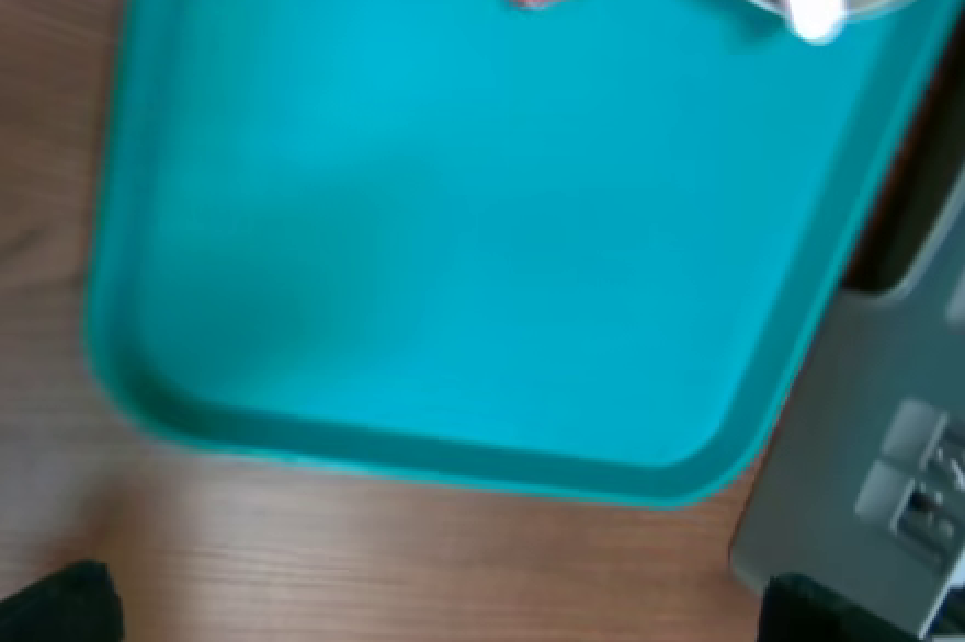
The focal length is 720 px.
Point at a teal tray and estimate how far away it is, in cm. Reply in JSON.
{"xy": [479, 222], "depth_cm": 28.1}
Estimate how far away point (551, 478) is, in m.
0.327
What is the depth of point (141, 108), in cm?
22.9
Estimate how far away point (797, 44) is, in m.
0.294
